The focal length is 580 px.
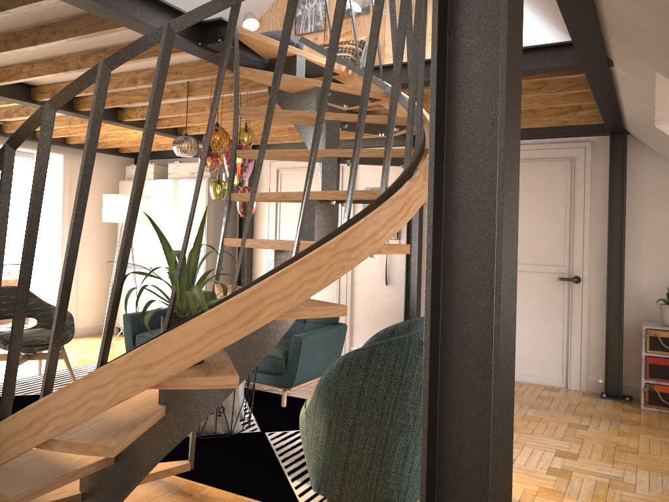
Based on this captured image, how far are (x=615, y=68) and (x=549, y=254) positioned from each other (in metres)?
2.55

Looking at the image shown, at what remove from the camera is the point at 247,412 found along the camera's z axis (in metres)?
4.40

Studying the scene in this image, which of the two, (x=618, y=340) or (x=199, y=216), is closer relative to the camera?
(x=618, y=340)

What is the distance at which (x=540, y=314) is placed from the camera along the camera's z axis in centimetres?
554

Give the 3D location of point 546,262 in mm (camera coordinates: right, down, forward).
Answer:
(2026, 344, 5533)

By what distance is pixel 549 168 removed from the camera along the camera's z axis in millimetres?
5542

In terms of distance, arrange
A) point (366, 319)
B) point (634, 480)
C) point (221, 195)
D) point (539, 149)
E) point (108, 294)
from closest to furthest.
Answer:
point (634, 480) → point (221, 195) → point (539, 149) → point (366, 319) → point (108, 294)

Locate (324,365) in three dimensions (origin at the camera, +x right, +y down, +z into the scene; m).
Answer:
(-0.08, 1.16, 4.84)

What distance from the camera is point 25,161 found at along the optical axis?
6911 mm

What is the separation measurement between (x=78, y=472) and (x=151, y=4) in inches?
84.4

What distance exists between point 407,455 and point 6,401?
173 centimetres

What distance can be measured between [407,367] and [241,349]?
2.61 ft

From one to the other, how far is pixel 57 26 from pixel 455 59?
2789mm

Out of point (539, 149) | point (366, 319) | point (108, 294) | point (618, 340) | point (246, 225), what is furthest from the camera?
point (108, 294)

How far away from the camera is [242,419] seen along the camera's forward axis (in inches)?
166

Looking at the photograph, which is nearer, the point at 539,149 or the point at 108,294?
the point at 539,149

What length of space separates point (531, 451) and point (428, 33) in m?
4.24

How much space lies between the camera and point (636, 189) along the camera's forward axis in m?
5.19

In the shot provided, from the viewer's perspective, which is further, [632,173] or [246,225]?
[632,173]

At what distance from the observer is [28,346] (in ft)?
15.4

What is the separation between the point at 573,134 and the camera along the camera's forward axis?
532 centimetres

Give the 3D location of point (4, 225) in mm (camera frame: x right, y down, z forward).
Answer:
(-1229, -5, 2159)

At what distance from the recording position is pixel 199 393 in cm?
237
